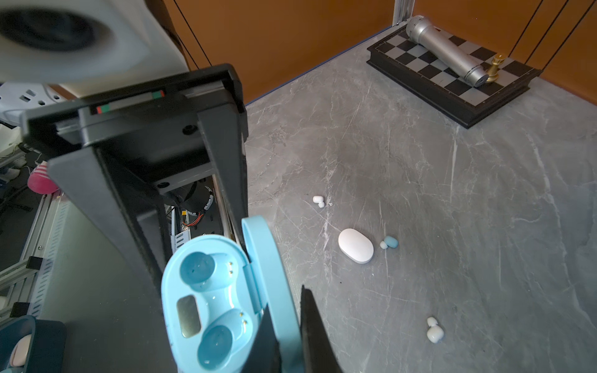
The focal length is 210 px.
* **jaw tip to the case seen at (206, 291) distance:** 0.039 meters
